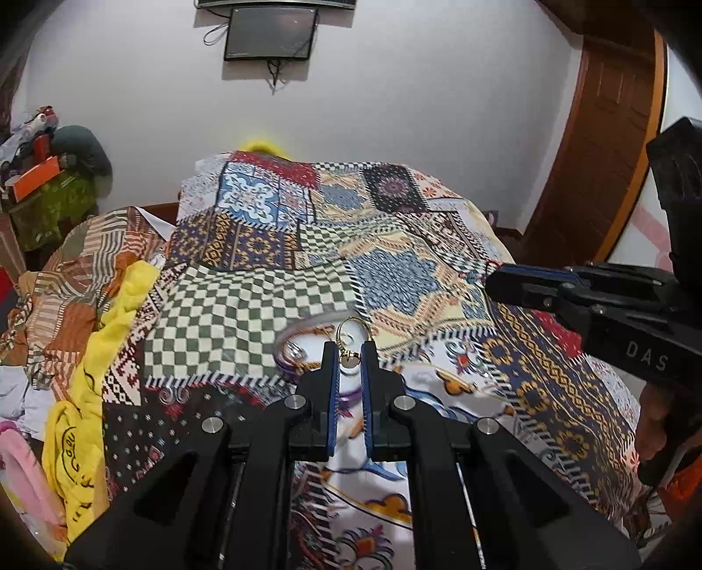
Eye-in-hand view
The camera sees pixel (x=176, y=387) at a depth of 22 cm.
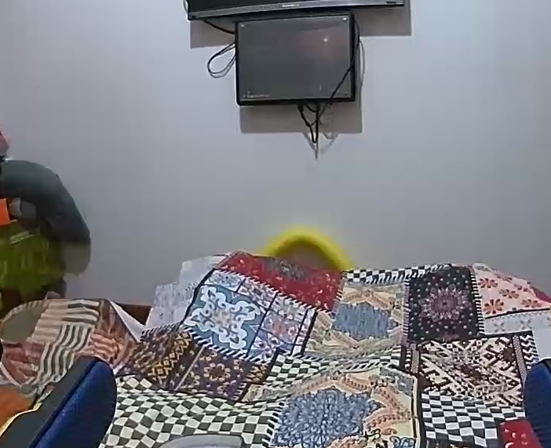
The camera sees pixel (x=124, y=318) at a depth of 119 cm.
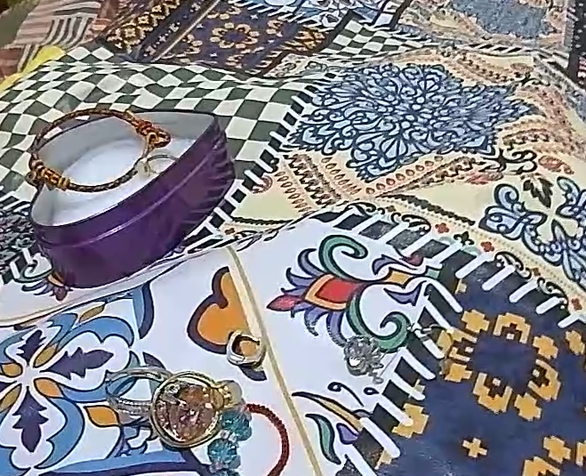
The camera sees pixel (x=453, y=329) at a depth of 17 cm.
